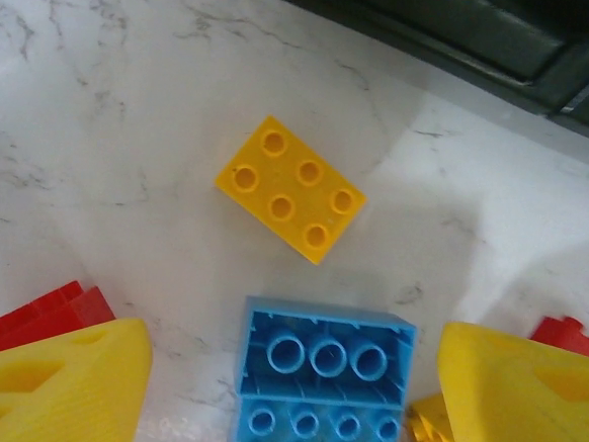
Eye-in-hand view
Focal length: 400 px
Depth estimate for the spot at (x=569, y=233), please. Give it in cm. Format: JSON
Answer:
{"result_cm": 19}
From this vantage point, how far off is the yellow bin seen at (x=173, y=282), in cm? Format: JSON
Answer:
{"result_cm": null}
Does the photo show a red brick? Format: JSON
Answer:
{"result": true}
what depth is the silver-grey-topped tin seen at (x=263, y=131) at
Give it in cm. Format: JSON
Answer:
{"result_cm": null}
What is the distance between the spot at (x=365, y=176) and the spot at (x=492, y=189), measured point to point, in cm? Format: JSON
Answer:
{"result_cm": 6}
